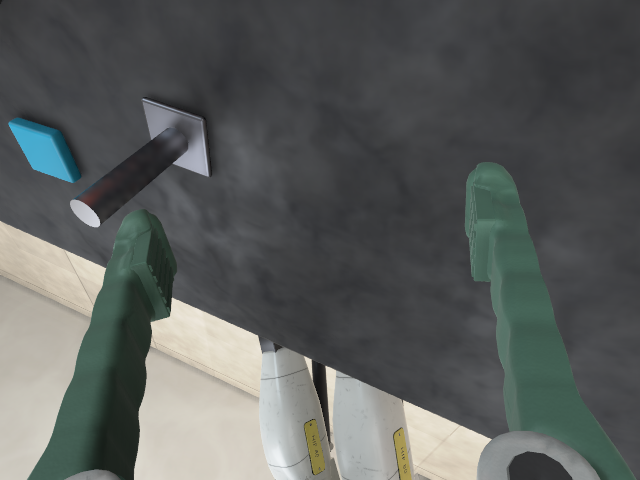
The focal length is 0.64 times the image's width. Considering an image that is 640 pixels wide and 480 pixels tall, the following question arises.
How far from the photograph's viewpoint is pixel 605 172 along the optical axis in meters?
0.198

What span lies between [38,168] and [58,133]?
0.058 metres

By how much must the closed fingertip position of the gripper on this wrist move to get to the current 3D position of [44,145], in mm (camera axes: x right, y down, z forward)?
(-230, -71, 173)

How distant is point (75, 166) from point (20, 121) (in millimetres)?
53

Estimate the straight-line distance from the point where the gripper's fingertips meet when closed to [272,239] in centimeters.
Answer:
16.0

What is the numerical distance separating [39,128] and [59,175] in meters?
0.044

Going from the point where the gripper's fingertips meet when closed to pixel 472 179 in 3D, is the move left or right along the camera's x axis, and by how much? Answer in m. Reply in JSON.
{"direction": "right", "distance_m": 0.061}

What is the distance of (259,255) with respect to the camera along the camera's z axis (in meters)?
0.354

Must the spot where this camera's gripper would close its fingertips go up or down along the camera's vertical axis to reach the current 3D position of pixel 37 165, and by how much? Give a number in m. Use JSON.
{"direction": "up", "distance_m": 0.059}

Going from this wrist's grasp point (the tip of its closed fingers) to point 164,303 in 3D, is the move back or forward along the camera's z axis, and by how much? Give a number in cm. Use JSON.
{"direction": "back", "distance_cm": 2.6}

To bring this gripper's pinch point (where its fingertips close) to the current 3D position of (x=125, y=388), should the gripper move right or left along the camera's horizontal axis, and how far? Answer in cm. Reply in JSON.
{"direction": "left", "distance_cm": 4.8}

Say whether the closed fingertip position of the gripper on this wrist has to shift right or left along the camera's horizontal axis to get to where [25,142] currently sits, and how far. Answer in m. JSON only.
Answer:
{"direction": "left", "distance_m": 0.252}

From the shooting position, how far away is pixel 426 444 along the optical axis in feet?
7.003

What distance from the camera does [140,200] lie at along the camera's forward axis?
36.9 cm

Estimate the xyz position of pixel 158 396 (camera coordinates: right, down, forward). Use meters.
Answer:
(-1.007, 0.976, 2.578)

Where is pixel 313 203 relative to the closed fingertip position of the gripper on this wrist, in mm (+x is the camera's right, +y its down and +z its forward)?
(-2, -17, 111)

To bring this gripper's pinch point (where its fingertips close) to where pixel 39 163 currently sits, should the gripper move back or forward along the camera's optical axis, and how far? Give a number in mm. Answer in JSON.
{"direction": "forward", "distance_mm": 195}

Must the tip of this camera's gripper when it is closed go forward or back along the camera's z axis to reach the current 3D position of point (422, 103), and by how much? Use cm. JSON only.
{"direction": "forward", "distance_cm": 3.4}

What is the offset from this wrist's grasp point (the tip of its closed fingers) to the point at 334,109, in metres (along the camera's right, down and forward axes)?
(0.011, -0.065, 0.056)

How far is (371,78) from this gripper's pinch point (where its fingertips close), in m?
0.087
